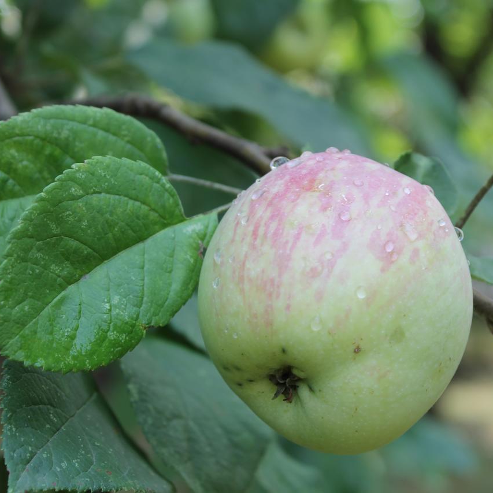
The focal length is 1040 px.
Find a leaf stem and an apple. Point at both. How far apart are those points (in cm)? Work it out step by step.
Leaf stem: at (486, 189), depth ≈ 27.0 cm
Apple: at (336, 301), depth ≈ 22.5 cm
Offset across the image ≈ 4.8 cm
Depth offset = 27.0 - 22.5 = 4.5 cm
Straight-line distance = √(offset across the image² + depth offset²) = √(4.8² + 4.5²) = 6.6 cm
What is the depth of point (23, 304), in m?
0.227
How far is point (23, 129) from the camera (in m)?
0.257
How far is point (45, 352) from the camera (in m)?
0.228
